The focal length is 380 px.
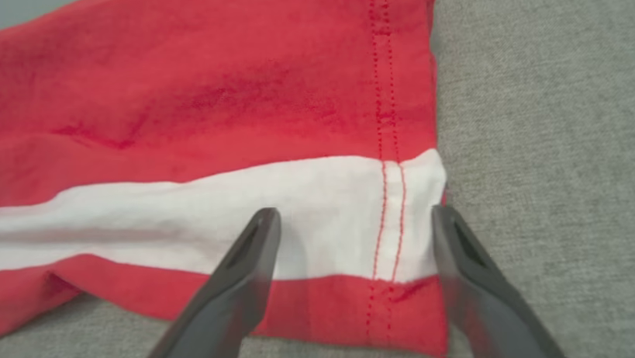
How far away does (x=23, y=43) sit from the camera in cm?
15.4

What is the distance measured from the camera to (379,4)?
0.432 feet

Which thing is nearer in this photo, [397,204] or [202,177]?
[397,204]

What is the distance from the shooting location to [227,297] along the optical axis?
3.05 inches

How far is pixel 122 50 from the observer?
0.152 meters

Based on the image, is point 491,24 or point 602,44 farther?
point 491,24

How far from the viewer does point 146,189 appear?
0.438 ft

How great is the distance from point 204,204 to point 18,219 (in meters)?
0.077

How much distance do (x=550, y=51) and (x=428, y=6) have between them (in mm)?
47

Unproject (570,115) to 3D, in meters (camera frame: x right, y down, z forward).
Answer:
(0.080, -0.020, 0.117)

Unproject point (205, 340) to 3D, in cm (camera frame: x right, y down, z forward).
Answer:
(-2.0, 2.9, 6.9)

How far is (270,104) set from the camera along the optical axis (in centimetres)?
13.7

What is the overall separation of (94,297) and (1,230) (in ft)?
0.145

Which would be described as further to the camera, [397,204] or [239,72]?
[239,72]

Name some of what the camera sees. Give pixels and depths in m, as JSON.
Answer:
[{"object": "garment", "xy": [193, 88], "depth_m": 0.141}]

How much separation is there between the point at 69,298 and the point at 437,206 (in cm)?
13.1

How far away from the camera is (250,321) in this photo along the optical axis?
3.31 inches

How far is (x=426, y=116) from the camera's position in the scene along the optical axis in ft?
0.407
